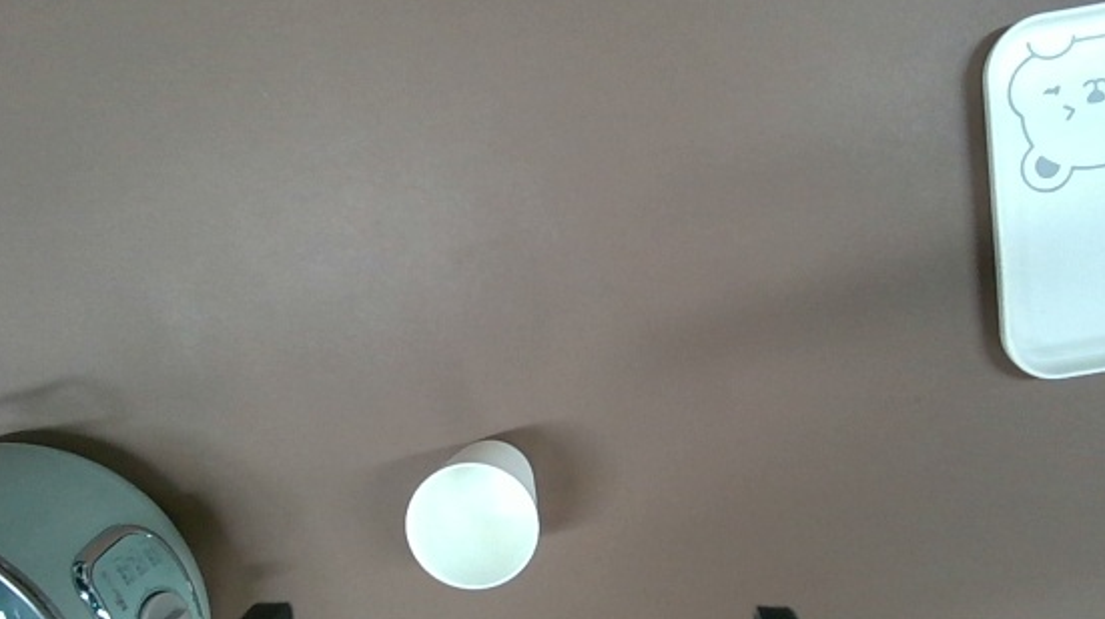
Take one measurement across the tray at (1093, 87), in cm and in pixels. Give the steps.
Real size ≈ 22.1 cm
Edges: (1095, 7), (1095, 371)
Size in the image = 371 - 7 = 364 px
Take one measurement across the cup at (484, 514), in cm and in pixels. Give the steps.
Real size ≈ 7.3 cm
Edges: (408, 514), (536, 514)
Size in the image = 536 - 408 = 128 px
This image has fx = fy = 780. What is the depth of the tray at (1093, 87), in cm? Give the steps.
Distance from the camera = focal length · real size / size in the image = 780 · 22.1 / 364 = 47.4 cm
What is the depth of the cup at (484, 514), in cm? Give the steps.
Distance from the camera = focal length · real size / size in the image = 780 · 7.3 / 128 = 44.5 cm
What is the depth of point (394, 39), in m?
0.476
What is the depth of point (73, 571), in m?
0.427
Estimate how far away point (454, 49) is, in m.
0.476
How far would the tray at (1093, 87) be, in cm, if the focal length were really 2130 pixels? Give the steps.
Distance from the camera = focal length · real size / size in the image = 2130 · 22.1 / 364 = 129.3 cm
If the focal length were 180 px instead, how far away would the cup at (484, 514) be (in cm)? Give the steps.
Distance from the camera = focal length · real size / size in the image = 180 · 7.3 / 128 = 10.3 cm
